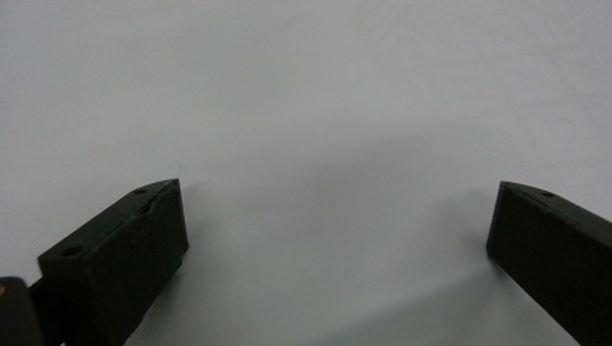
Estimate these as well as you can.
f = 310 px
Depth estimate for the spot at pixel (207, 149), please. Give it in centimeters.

12.9cm.

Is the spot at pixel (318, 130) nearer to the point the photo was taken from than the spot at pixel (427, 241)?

Nope.

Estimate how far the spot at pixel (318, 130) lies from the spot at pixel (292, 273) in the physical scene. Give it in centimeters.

5.9cm.

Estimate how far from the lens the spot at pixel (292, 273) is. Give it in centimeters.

10.7cm.

